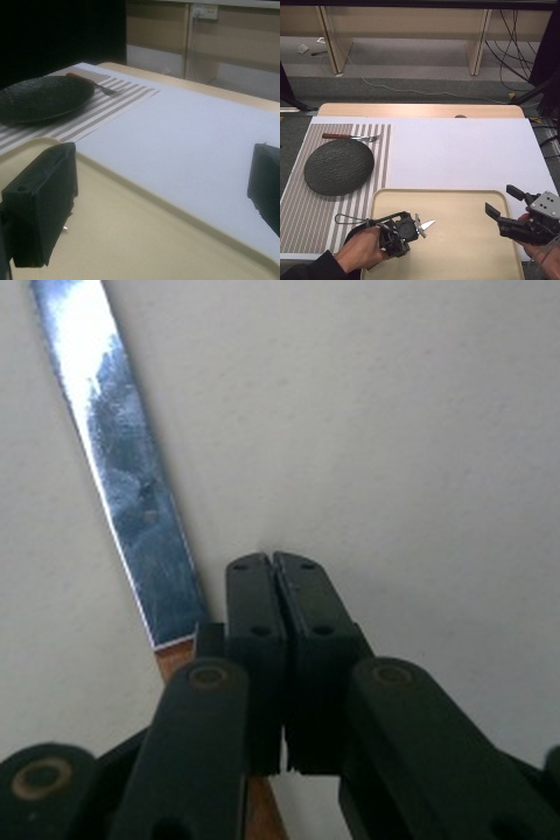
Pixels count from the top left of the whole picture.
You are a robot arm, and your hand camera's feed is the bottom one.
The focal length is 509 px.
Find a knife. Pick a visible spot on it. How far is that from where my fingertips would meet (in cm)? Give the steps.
Where the fingertips would meet: pixel (274, 594), depth ≈ 11.4 cm
Knife: pixel (122, 465), depth ≈ 11.9 cm
Forward = object depth − fingertip depth = 11.9 − 11.4 = 0.5 cm
Right of the fingertips ≈ -3.5 cm
Down from the fingertips ≈ -3.0 cm
Distance = √(forward² + right² + down²) = √(0.5² + (-3.5)² + (-3.0)²) = 4.6 cm
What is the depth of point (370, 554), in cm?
12.3
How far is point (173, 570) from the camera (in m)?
0.11
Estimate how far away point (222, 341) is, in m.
0.12
